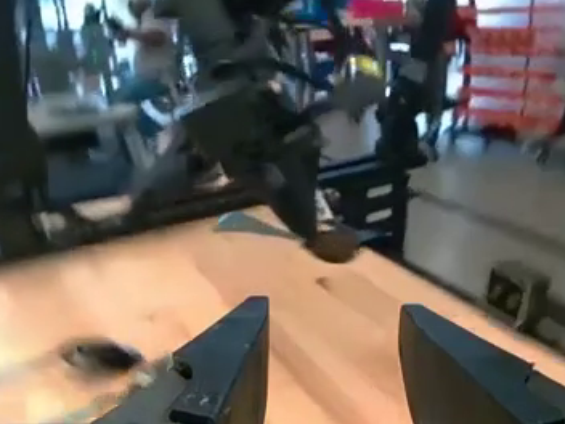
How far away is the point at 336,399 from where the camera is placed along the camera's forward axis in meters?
0.372

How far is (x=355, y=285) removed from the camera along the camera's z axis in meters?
0.533

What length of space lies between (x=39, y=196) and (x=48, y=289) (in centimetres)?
13.1

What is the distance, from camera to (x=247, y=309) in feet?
0.326

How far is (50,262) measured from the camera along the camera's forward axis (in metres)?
0.649

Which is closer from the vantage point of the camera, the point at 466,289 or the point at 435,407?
the point at 435,407

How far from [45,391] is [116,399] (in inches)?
2.50

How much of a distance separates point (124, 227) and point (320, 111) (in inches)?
16.89

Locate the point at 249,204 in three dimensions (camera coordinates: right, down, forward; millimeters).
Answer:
(-48, -10, 776)

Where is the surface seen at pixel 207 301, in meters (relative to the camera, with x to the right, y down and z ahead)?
(-0.075, 0.091, 0.528)

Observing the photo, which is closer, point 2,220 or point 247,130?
point 247,130

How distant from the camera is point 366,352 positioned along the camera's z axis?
1.382 ft

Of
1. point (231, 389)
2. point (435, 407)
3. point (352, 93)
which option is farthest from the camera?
point (352, 93)

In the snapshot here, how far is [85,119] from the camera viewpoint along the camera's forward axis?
4.056 feet

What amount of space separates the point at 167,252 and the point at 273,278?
0.163m

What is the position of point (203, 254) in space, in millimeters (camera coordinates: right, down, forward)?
(-96, 52, 637)

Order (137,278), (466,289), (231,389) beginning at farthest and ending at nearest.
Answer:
(137,278)
(466,289)
(231,389)

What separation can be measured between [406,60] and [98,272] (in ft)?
1.894

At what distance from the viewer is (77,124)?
3.978 feet

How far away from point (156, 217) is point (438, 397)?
2.179ft

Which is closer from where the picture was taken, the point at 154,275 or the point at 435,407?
the point at 435,407

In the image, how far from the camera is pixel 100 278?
59.8 centimetres

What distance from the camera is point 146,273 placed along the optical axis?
60.2cm
